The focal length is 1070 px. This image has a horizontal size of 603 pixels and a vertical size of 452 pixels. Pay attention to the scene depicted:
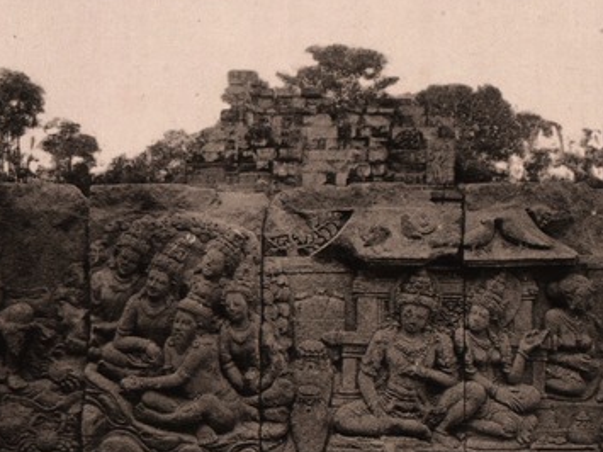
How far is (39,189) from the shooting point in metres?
6.59

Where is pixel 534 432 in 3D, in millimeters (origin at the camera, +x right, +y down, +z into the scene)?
(1320, 1172, 5935)

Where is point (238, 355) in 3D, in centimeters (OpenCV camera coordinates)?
(-36, 75, 620)

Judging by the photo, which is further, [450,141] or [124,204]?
[450,141]

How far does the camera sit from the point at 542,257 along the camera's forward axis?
595 centimetres

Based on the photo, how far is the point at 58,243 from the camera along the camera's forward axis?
6.56 m

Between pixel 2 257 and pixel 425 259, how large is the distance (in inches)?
101

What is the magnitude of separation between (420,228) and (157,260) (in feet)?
5.07

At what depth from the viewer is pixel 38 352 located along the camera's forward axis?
256 inches

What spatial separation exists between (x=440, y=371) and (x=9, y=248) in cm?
270

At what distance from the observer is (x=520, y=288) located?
6.07 metres

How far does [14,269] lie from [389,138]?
12.4 meters

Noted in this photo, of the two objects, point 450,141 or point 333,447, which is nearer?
point 333,447

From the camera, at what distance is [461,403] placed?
19.5 ft

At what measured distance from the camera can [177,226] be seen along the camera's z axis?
6359 millimetres

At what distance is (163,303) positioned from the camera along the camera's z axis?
632 cm

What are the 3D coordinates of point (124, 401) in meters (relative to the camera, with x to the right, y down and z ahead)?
(-1.02, 1.02, 6.28)

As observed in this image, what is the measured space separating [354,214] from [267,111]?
41.4 feet

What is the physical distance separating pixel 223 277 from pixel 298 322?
505 mm

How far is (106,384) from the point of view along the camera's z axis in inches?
248

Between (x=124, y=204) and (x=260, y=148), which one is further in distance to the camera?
(x=260, y=148)
